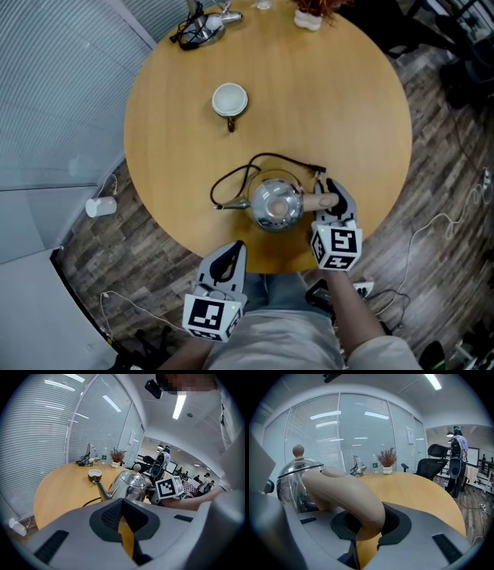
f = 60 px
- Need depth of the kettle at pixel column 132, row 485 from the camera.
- 15.3 centimeters
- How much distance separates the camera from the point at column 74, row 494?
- 24.0 centimeters
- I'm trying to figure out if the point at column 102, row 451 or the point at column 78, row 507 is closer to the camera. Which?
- the point at column 78, row 507
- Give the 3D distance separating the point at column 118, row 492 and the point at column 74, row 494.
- 26.8 centimeters
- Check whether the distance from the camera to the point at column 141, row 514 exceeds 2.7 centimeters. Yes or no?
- yes
